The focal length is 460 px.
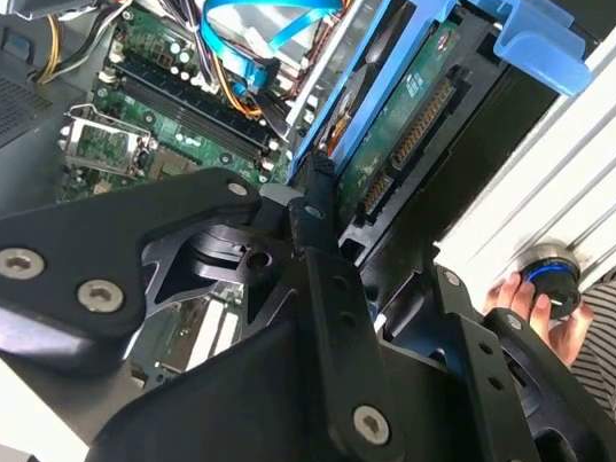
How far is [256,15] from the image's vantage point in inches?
14.50

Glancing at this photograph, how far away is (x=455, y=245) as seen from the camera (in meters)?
0.480

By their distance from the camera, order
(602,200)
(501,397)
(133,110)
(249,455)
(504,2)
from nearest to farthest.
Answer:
(249,455)
(501,397)
(504,2)
(133,110)
(602,200)

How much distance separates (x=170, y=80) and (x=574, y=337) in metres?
0.466

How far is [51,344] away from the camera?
0.063 metres

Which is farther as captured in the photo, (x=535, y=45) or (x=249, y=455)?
(x=535, y=45)

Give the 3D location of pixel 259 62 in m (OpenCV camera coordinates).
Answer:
(-0.021, -0.074, 0.199)

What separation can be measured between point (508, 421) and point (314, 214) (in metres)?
0.069

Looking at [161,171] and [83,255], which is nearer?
[83,255]

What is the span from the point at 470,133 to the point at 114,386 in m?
0.097

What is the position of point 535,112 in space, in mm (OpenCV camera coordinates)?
(56, -29, 109)

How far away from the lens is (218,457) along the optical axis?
0.188 feet

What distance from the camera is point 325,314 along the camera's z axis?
7.9 cm

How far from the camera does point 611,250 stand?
1.528 feet

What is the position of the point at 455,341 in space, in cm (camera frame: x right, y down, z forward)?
(3.1, 2.3, 9.4)

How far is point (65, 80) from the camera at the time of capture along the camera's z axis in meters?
0.404

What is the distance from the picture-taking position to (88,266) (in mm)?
72

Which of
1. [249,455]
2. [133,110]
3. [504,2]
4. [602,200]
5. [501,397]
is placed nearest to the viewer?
[249,455]

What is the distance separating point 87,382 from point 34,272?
0.017 metres

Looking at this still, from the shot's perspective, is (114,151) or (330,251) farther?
(114,151)

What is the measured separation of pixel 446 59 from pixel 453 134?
0.019 meters

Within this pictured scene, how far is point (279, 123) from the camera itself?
33.1cm

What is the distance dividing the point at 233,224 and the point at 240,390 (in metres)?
0.049
